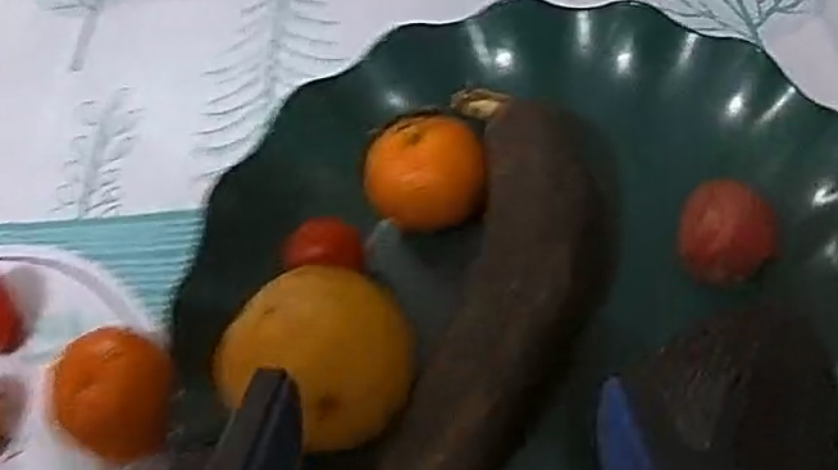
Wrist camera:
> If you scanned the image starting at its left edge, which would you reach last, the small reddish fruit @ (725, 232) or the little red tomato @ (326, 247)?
the small reddish fruit
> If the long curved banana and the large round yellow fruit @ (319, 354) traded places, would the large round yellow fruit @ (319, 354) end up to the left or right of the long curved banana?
right
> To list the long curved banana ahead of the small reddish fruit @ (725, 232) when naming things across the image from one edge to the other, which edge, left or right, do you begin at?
left
